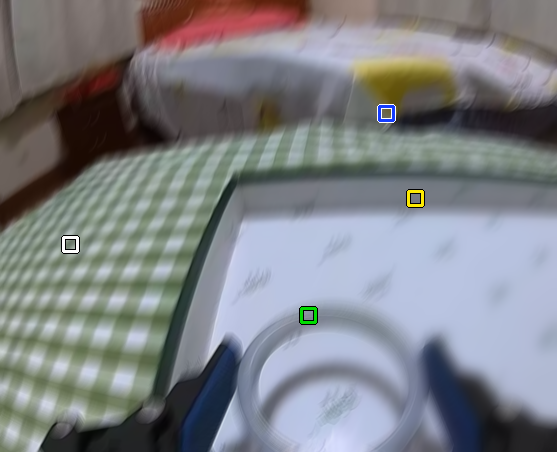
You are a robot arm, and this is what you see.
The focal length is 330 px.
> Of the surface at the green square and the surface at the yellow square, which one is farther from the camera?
The surface at the yellow square, it's more distant.
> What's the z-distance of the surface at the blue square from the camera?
Roughly 42.2 centimetres.
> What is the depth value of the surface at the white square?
I'd say 27.3 centimetres.
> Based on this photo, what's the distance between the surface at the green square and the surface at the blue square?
That's roughly 37.9 centimetres.
